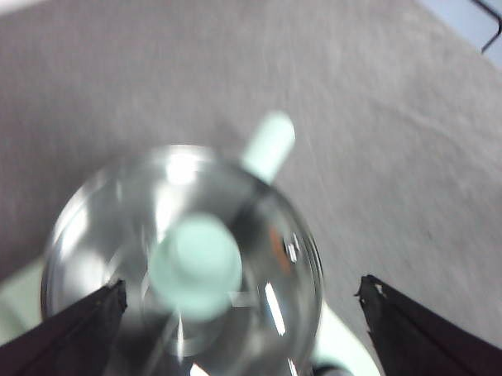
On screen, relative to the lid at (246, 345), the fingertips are higher.
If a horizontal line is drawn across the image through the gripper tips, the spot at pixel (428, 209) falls above it.
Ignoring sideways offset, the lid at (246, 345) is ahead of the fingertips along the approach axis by 0.08 m.
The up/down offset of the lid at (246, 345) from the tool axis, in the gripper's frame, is 0.10 m down.
